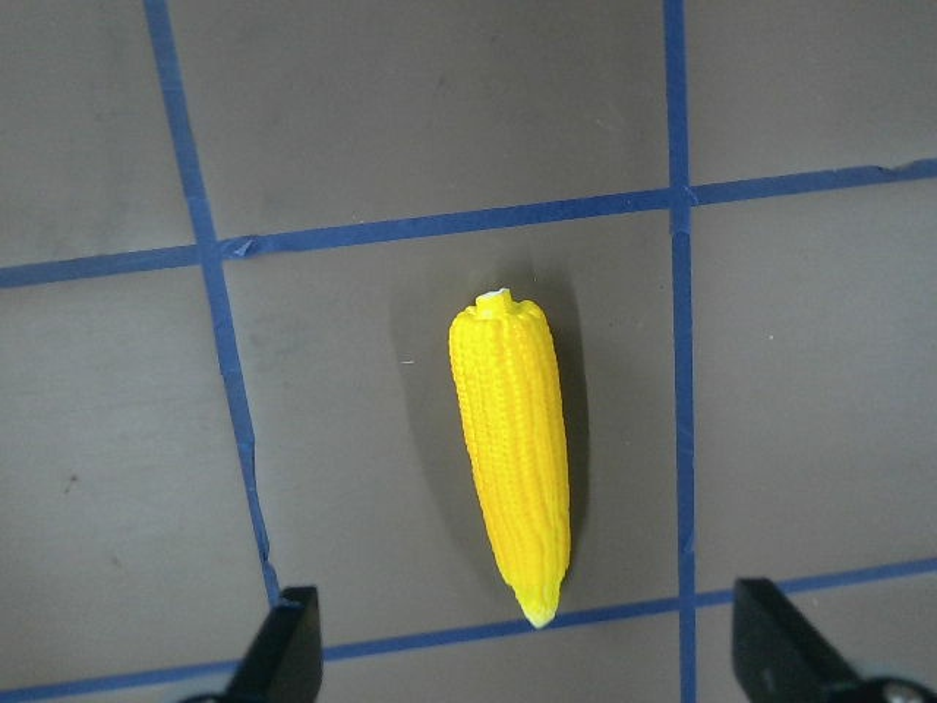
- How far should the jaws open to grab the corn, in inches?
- In reality, the corn is 1.9 in wide.
